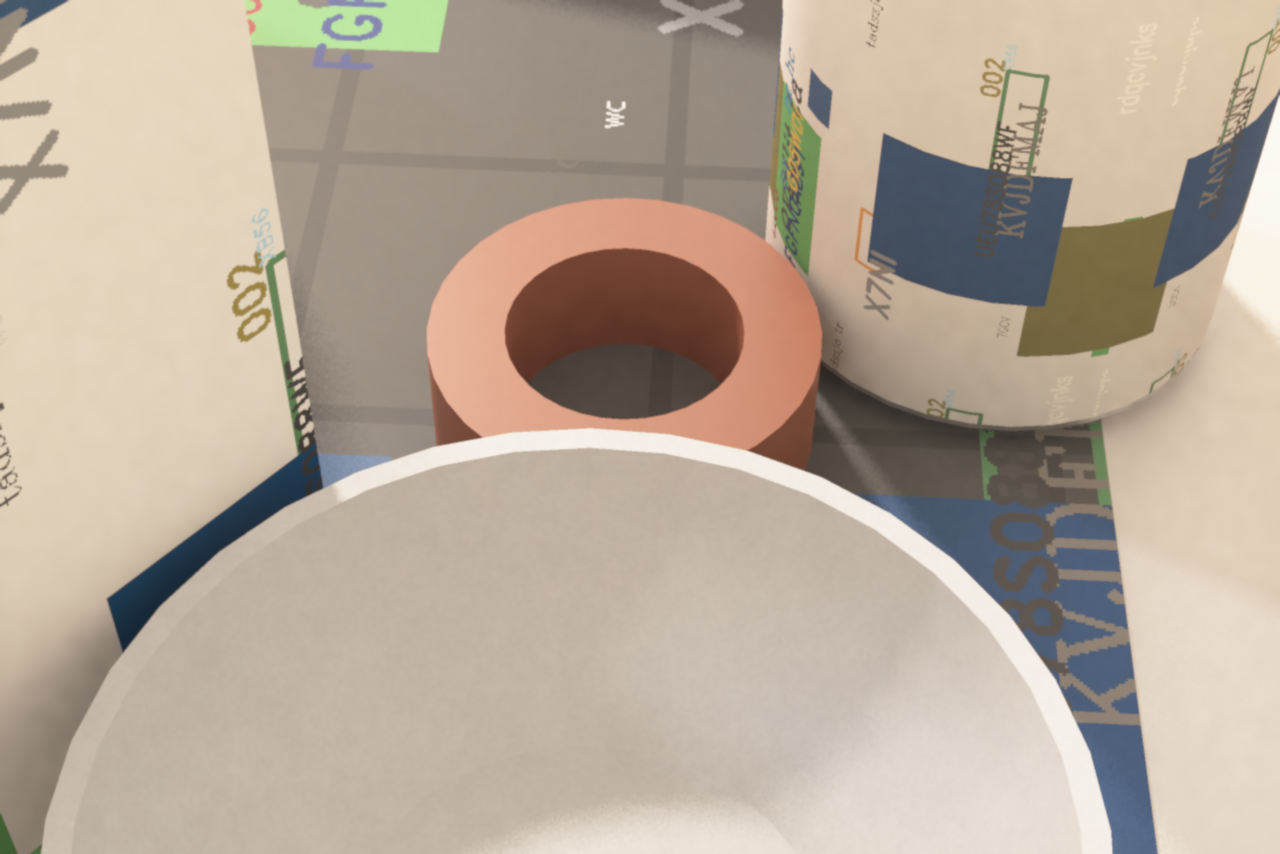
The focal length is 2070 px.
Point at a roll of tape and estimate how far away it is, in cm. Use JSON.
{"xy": [628, 298], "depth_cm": 29.3}
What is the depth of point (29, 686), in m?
0.226
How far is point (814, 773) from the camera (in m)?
0.242
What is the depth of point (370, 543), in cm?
24.1
